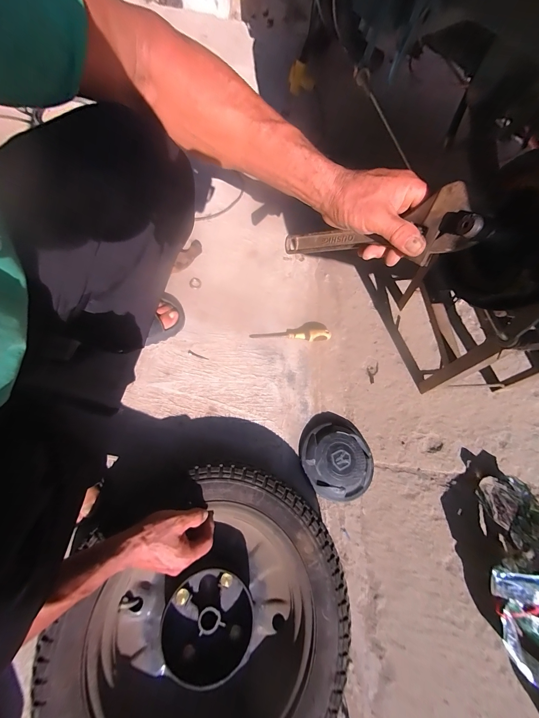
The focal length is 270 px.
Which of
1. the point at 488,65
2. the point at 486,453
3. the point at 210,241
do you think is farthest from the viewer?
the point at 210,241

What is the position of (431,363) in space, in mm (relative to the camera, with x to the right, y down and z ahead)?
(433, 13, 722)

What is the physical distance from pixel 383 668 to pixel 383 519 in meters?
0.24

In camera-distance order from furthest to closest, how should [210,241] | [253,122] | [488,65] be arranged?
[210,241], [488,65], [253,122]

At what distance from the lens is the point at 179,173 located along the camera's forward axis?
271 millimetres

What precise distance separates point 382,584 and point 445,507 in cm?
20.6

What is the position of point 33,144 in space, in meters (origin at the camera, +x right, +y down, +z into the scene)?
(-0.221, -0.201, 0.253)

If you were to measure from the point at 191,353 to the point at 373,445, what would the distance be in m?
0.48

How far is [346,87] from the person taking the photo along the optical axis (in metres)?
1.33

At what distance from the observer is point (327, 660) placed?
0.41 metres

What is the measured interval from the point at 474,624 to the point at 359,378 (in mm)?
515

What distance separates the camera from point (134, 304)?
47.5 centimetres

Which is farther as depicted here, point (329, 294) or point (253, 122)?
point (329, 294)

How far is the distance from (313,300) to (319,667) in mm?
743

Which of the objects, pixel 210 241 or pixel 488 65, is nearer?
pixel 488 65

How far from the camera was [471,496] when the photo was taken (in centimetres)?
58.2

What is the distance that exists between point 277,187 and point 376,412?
21.56 inches

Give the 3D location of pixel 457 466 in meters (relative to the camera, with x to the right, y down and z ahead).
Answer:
(0.428, 0.245, 0.614)

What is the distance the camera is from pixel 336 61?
49.81 inches

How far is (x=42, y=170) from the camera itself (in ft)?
0.85

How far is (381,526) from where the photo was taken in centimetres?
57.9

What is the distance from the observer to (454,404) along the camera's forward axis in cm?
66.8

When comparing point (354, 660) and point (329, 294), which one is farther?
point (329, 294)
